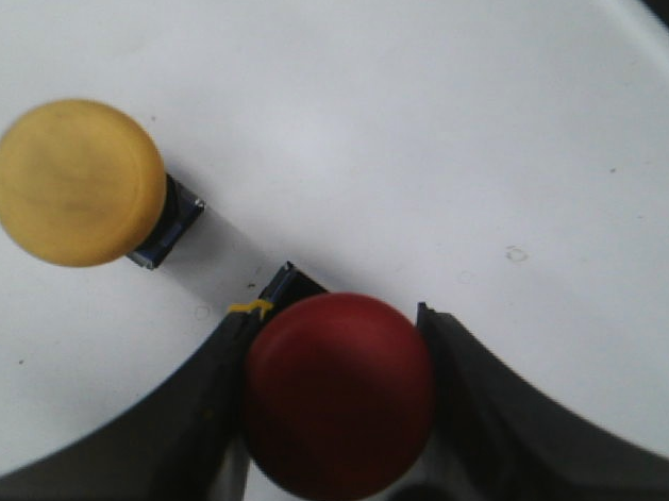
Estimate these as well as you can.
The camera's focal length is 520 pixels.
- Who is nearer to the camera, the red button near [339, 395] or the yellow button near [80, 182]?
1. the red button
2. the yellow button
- 1
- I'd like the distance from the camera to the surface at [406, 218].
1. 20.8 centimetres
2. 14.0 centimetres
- 1
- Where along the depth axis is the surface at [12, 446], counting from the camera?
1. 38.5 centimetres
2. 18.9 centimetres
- 2
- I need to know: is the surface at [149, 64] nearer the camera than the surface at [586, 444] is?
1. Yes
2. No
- 2
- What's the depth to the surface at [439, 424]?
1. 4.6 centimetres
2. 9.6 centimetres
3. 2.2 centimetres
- 2
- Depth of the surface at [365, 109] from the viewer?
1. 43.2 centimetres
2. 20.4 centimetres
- 2
